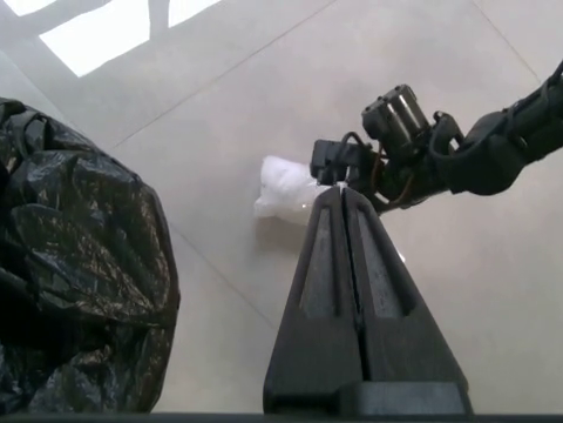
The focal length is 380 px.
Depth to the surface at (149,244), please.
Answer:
10.2 in
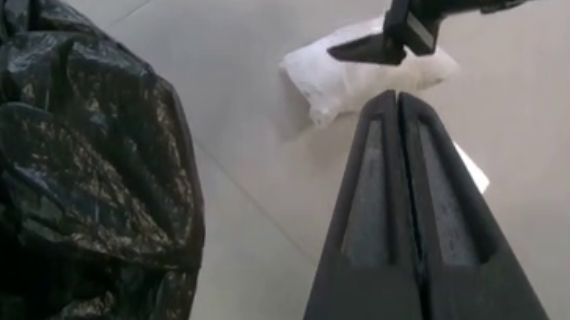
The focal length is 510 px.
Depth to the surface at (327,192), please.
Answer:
23.8 in
